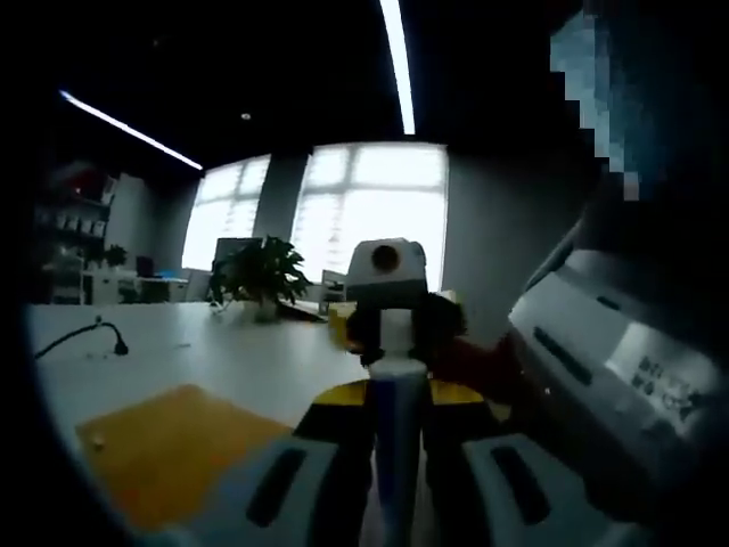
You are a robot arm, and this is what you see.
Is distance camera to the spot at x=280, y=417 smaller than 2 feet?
Yes.
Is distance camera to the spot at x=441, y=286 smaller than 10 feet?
Yes.
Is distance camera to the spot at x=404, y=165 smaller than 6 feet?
No.
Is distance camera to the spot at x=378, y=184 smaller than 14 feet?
Yes.
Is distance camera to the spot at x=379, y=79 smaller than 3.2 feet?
No.
